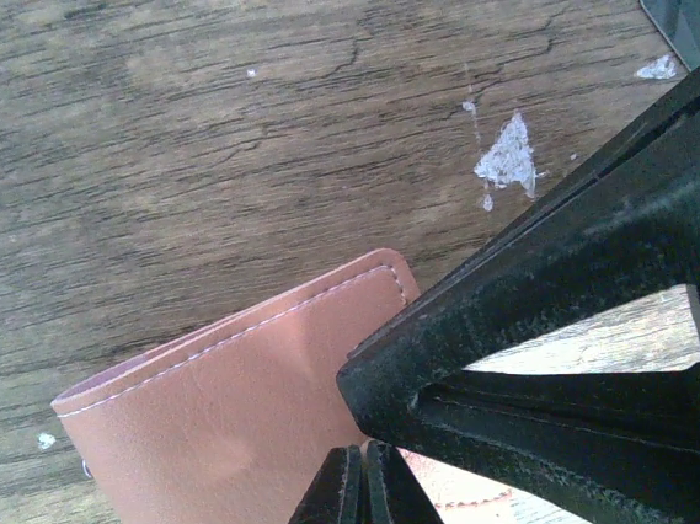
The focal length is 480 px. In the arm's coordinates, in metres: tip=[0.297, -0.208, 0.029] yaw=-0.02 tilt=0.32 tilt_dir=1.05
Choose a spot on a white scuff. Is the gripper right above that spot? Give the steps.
White scuff: pixel (661, 68)
Spot straight below the gripper: (349, 428)
Offset right in the image ≈ 0.076 m
Offset up in the image ≈ 0.085 m
Image right, in the arm's axes = (cos(yaw), sin(yaw)) = (cos(-0.02), sin(-0.02)) = (1.000, -0.020)
Image up, in the arm's axes = (-sin(yaw), cos(yaw)) = (0.020, 1.000)
Move = offset right × image right + offset up × image up = 0.076 × (1.000, -0.020) + 0.085 × (0.020, 1.000) = (0.078, 0.083) m
Target = tip + move = (0.297, -0.208) + (0.078, 0.083) = (0.375, -0.125) m
Distance to move = √(0.078² + 0.083²) = 0.114 m
Lined up (within 0.02 m)? 0.114 ≥ 0.02, so no
